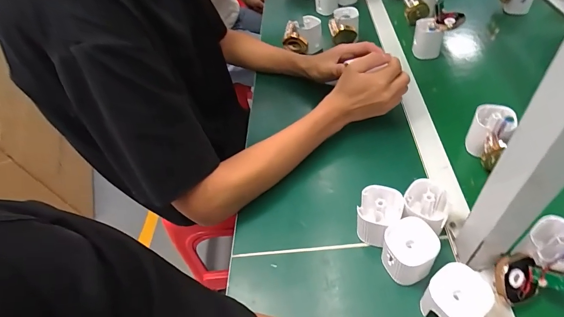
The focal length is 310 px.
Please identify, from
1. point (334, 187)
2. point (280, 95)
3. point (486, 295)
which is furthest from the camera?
point (280, 95)

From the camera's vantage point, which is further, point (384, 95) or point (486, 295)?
point (384, 95)

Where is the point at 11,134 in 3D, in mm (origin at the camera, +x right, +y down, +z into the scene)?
(-979, -82, 1262)

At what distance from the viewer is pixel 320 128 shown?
0.500 m

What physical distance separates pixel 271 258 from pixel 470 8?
126.7cm

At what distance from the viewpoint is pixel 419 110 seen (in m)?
0.525

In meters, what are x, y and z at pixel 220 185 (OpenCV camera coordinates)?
(-0.081, 0.038, 0.434)

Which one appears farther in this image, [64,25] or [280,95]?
[280,95]

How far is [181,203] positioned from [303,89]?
37.8cm

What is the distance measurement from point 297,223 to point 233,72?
2.923ft

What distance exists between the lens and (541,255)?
1.098ft

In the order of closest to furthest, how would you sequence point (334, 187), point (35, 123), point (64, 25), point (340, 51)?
point (64, 25)
point (334, 187)
point (340, 51)
point (35, 123)

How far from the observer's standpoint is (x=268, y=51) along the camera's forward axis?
69.3cm

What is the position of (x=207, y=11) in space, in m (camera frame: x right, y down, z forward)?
(-0.154, -0.314, 0.709)

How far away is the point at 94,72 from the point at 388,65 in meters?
0.398

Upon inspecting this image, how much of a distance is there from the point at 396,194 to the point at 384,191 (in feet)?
0.053

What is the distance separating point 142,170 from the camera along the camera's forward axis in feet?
1.271

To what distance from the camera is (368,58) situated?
0.490m

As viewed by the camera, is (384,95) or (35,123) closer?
(384,95)

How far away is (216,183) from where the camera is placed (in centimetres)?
43.1

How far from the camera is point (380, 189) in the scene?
38.7 centimetres

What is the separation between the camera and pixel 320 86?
672 millimetres

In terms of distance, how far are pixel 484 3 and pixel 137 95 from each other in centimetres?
132.4
